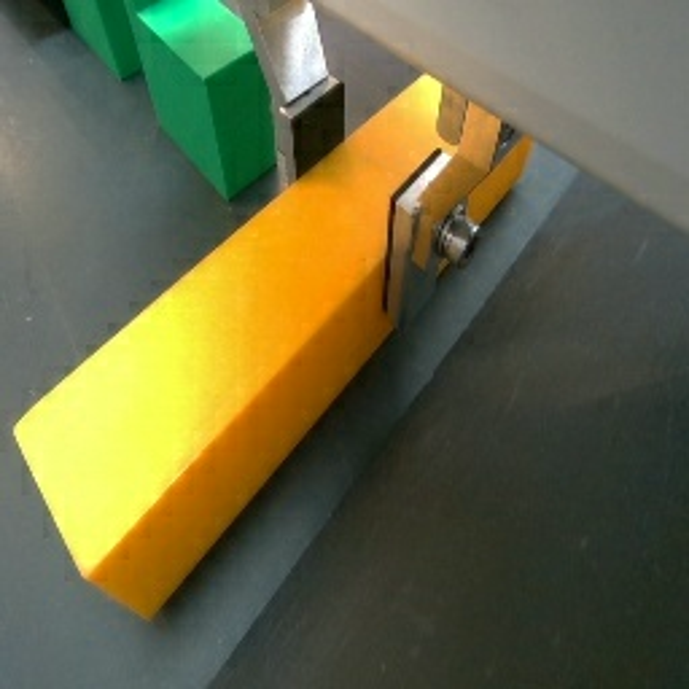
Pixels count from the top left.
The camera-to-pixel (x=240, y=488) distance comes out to 11.4 centimeters.
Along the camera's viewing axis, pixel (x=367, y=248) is 11.9 centimeters out.
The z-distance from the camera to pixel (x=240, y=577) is 12.4 centimeters.
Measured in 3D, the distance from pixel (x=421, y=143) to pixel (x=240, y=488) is 9.8 centimeters.
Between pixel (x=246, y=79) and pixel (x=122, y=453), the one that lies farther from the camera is pixel (x=246, y=79).
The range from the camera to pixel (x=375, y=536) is 10.5 centimeters.
